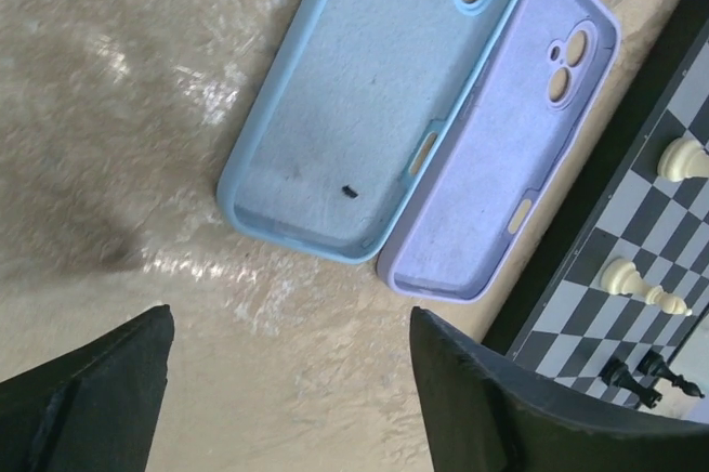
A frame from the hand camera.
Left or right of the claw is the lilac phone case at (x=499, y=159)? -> right
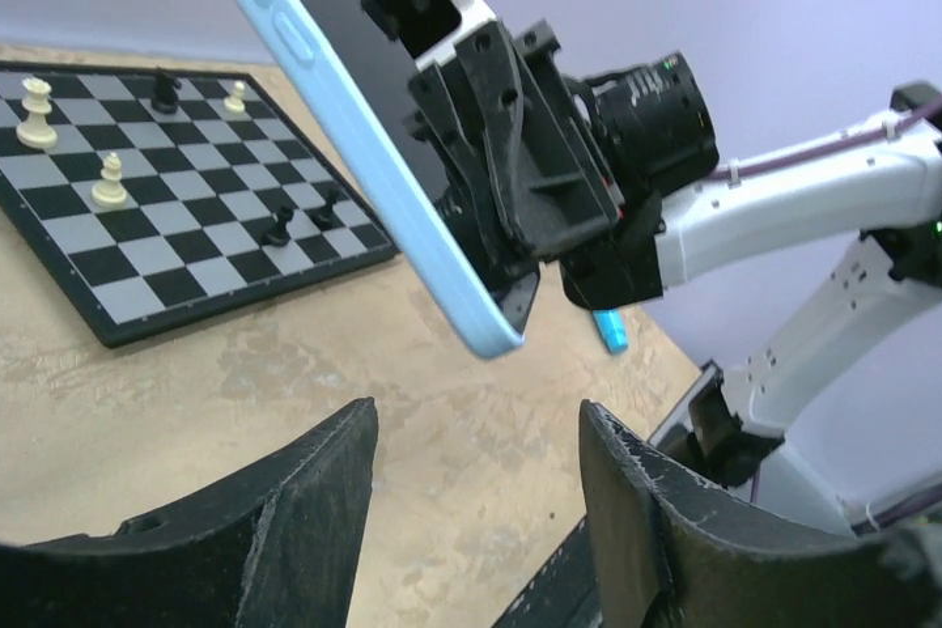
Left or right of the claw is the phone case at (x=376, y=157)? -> left
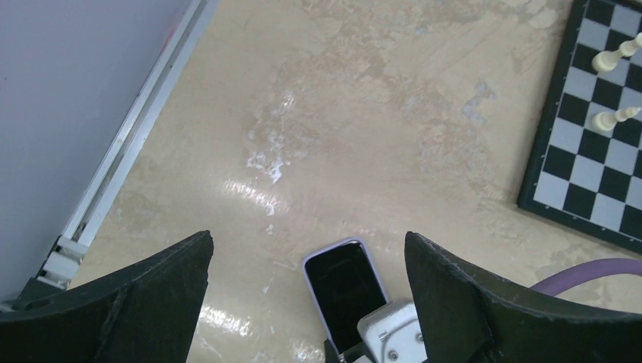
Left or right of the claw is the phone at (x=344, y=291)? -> right
